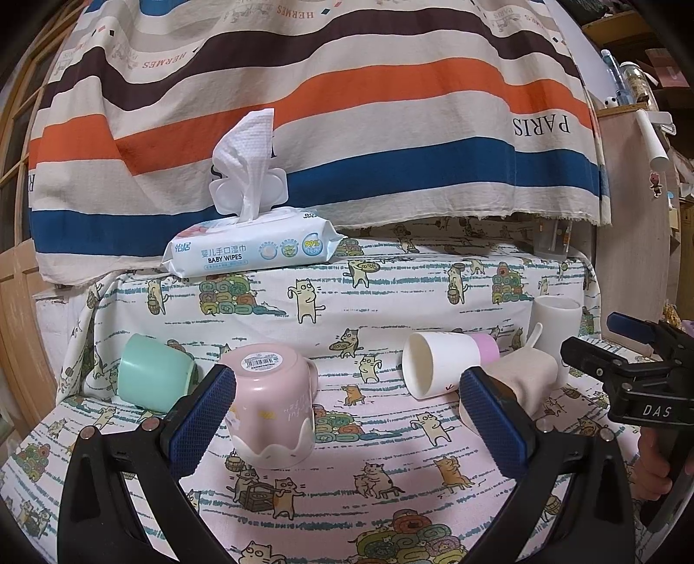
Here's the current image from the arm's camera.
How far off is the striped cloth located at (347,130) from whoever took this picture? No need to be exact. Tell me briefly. The camera is 0.33 meters from the striped cloth located at (347,130).
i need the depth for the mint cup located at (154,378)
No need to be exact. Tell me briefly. 0.24 meters or so.
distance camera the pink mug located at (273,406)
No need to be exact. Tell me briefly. Around 0.18 meters.
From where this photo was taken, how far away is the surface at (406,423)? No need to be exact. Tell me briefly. 0.25 meters, roughly.
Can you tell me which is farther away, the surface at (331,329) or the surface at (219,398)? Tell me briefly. The more distant is the surface at (331,329).
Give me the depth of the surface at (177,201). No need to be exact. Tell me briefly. 0.32 meters.
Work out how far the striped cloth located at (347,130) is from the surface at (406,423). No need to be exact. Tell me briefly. Somewhere around 0.37 meters.
